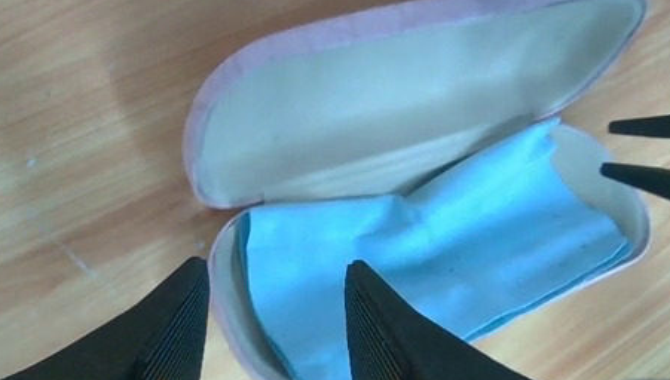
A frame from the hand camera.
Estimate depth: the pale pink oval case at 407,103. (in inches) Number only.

8.4

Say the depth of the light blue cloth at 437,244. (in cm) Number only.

21.5

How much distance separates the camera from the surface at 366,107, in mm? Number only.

204

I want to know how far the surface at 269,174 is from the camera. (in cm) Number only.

19.7

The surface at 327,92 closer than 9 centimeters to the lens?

No.

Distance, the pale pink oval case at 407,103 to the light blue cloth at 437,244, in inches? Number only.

1.9

